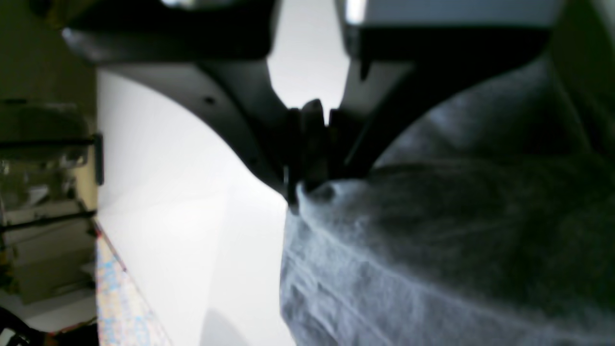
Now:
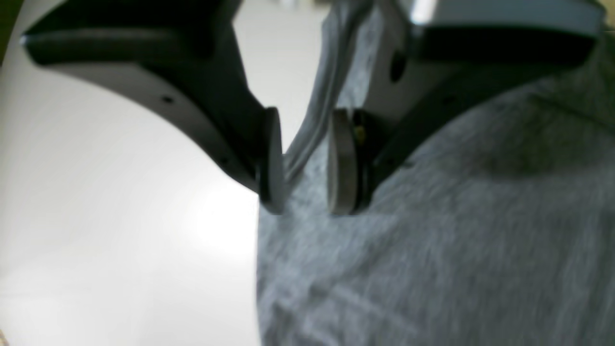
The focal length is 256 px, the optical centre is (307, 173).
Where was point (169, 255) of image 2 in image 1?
[236, 178]
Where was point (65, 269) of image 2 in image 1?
[170, 186]
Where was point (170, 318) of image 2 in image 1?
[239, 224]
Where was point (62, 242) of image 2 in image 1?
[167, 167]
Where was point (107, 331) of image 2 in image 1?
[200, 231]
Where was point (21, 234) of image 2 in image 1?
[138, 161]
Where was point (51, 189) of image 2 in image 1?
[155, 126]
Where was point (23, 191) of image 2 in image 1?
[136, 128]
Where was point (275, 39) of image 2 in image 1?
out of view
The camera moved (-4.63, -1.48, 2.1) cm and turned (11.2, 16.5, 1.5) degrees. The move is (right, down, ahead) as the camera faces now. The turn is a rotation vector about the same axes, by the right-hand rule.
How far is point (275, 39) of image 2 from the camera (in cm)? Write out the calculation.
Same point in image 1: out of view, so can't triangulate
Estimated depth ≈ 25.7 cm
